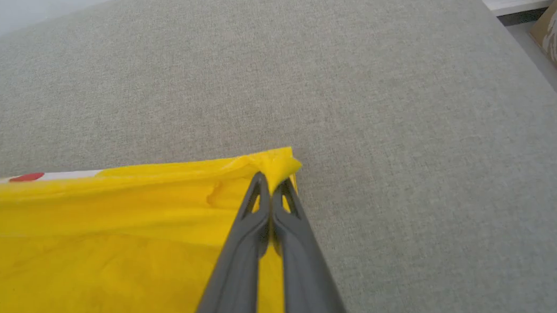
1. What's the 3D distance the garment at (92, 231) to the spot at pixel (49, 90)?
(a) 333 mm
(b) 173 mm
b
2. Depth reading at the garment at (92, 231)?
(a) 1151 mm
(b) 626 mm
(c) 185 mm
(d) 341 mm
c
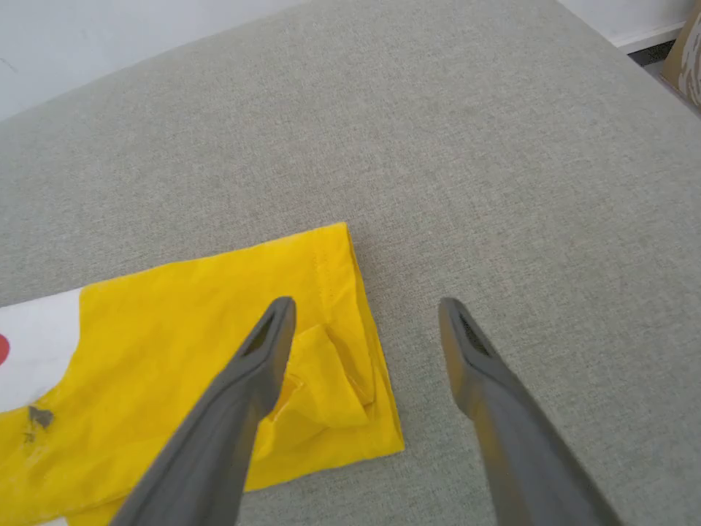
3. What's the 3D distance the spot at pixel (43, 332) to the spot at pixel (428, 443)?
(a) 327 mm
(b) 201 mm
b
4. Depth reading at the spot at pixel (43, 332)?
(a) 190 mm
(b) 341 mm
a
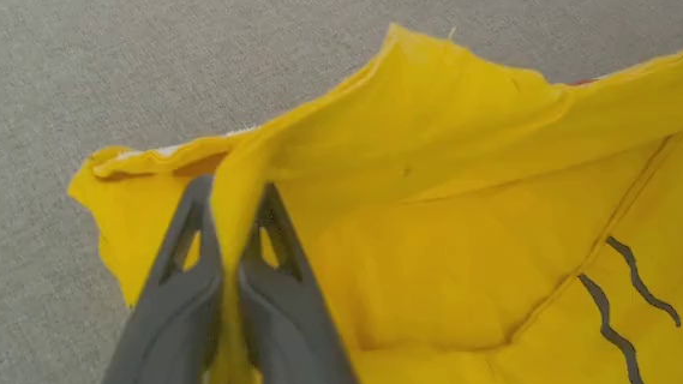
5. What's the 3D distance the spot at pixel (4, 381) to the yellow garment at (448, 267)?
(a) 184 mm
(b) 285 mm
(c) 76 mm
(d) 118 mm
a
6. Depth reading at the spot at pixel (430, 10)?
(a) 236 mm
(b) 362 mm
b
